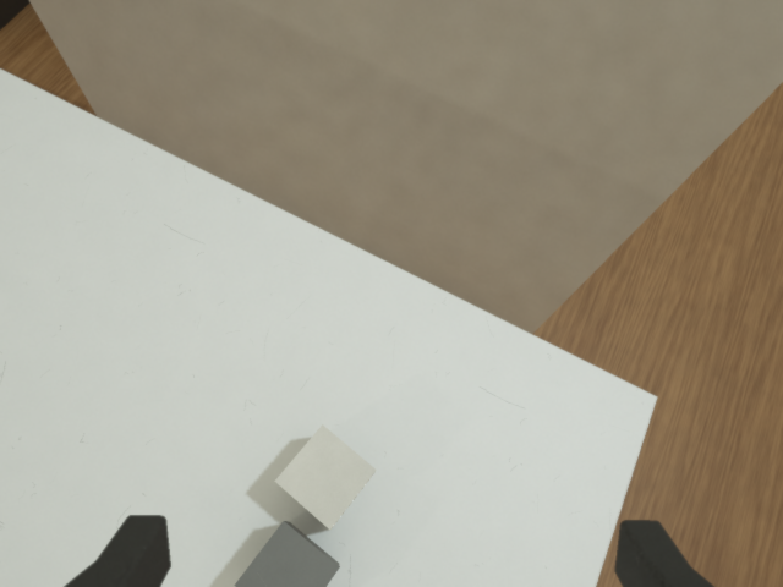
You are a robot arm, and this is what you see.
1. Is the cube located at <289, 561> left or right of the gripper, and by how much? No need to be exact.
62 millimeters to the left
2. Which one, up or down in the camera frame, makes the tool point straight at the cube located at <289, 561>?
down
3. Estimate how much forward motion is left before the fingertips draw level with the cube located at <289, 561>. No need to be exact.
207 millimeters
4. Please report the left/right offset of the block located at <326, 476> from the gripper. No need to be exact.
43 millimeters to the left
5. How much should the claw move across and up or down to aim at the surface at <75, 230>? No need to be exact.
252 millimeters to the left, then 3 millimeters up
